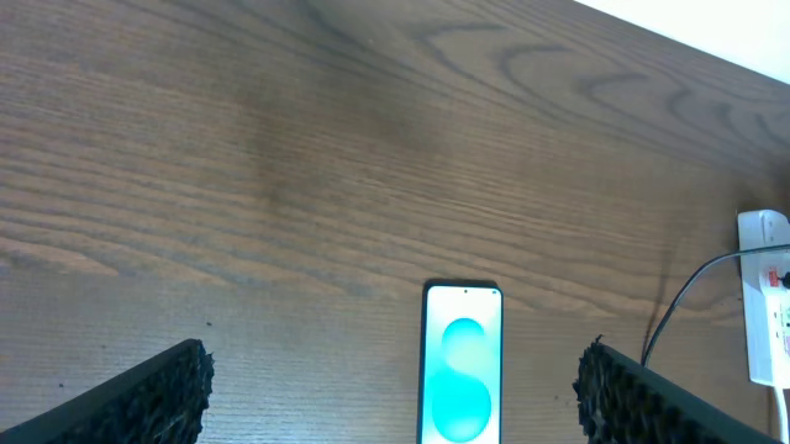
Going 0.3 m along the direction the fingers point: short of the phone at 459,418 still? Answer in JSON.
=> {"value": false}
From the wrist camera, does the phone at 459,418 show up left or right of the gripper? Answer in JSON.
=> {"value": "right"}
